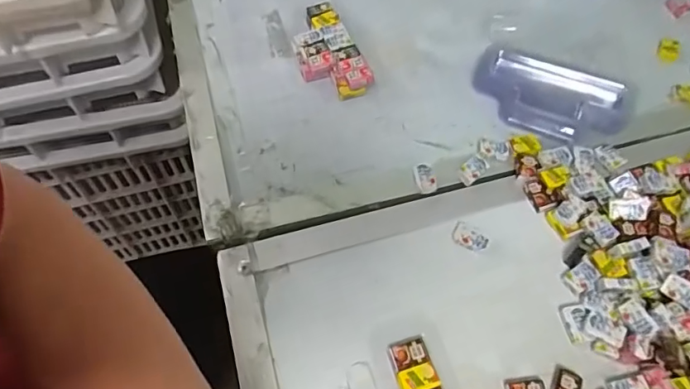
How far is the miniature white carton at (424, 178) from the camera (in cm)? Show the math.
Opposite edges: (421, 163), (430, 193)
Real size ≈ 2.6 cm
Apparent size = √((430 - 421)² + (193 - 163)²) = 31 px
Focal length ≈ 490 px
Distance from the camera = focal length × real size / apparent size = 490 × 2.6 / 31 = 41.1 cm
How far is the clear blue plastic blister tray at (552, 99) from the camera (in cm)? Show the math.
Opposite edges: (472, 75), (627, 123)
Real size ≈ 15.0 cm
Apparent size = √((627 - 472)² + (123 - 75)²) = 162 px
Distance from the camera = focal length × real size / apparent size = 490 × 15.0 / 162 = 45.4 cm
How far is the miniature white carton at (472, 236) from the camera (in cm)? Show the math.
Opposite edges: (453, 228), (486, 247)
Real size ≈ 3.0 cm
Apparent size = √((486 - 453)² + (247 - 228)²) = 38 px
Distance from the camera = focal length × real size / apparent size = 490 × 3.0 / 38 = 38.7 cm
